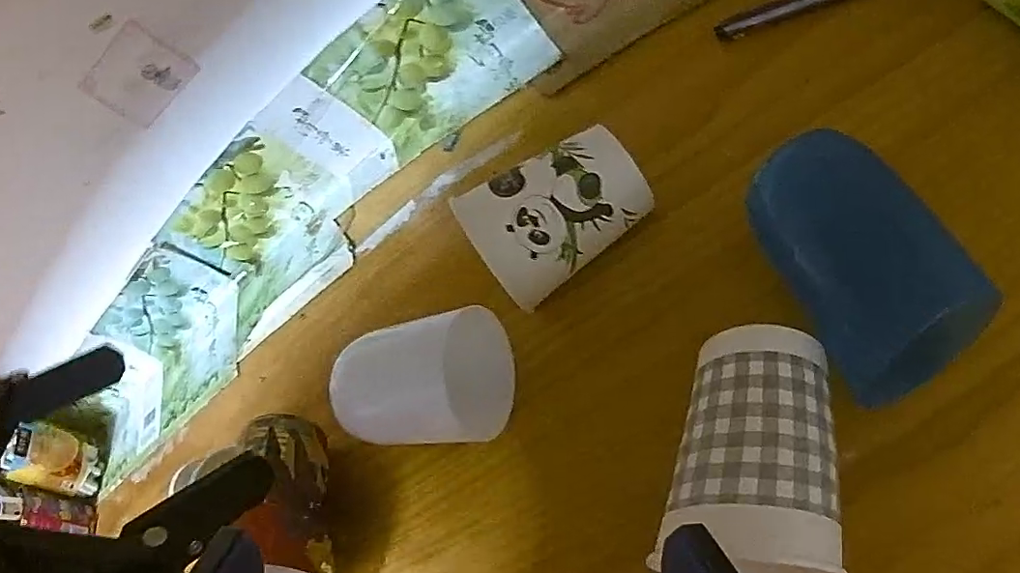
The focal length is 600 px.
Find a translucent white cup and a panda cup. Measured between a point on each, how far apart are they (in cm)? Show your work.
Translucent white cup: at (422, 373), depth ≈ 28.2 cm
Panda cup: at (553, 214), depth ≈ 26.6 cm
Gap across the image ≈ 9.5 cm
Depth gap = 28.2 - 26.6 = 1.6 cm
Total distance = sqrt(gap across the image^2 + depth gap^2) = sqrt(9.5^2 + 1.6^2) = 9.6 cm
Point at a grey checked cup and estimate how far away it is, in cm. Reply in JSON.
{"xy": [756, 455], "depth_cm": 17.0}
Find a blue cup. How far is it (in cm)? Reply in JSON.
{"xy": [867, 262], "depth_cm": 16.8}
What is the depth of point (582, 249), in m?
0.277
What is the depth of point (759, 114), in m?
0.273
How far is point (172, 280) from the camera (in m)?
0.528
